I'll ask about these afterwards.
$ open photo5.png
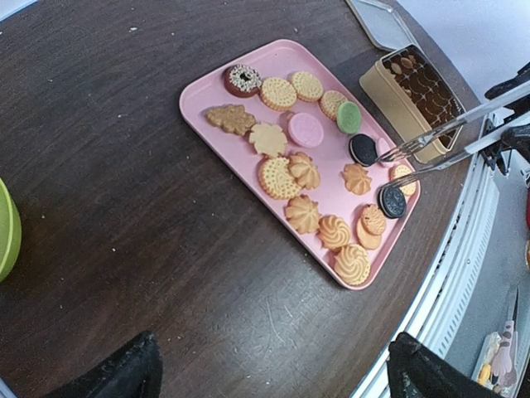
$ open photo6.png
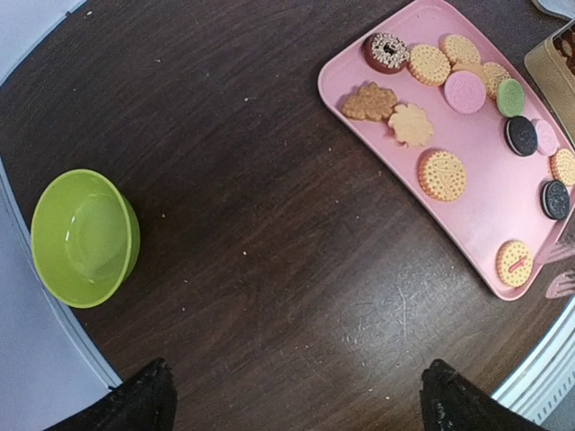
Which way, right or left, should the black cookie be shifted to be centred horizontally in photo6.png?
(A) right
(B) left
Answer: (B) left
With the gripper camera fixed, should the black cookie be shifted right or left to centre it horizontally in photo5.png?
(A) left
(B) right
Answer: (A) left
